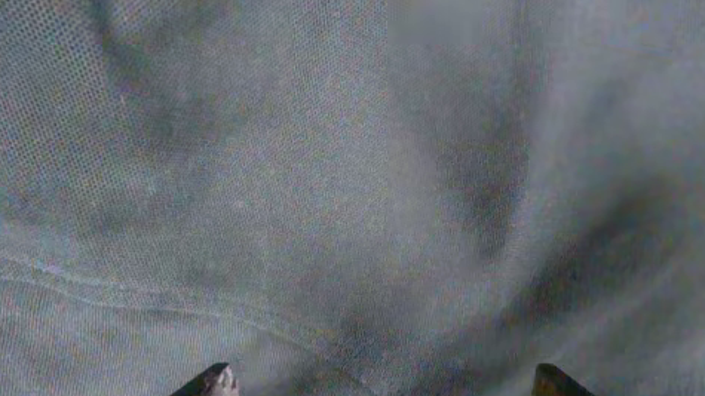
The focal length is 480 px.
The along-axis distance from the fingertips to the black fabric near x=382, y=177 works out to 0.069 metres.
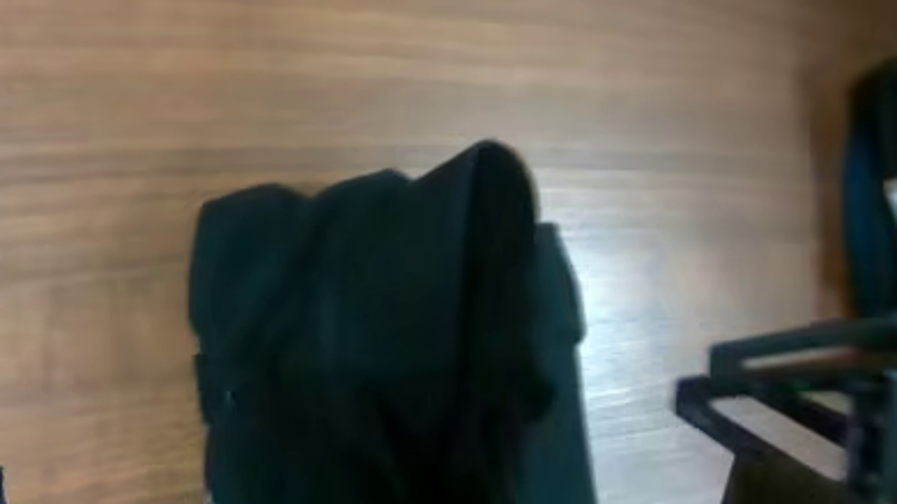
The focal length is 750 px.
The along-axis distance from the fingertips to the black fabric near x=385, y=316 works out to 0.218 metres.
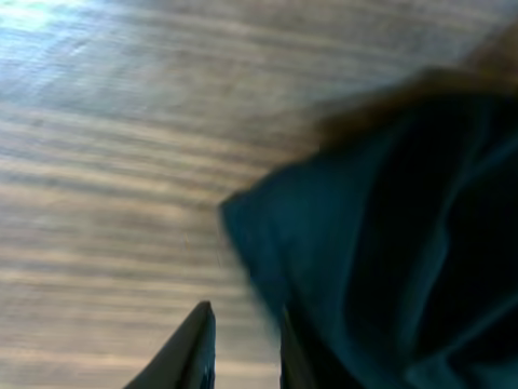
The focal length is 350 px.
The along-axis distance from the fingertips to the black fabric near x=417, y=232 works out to 0.025 metres.
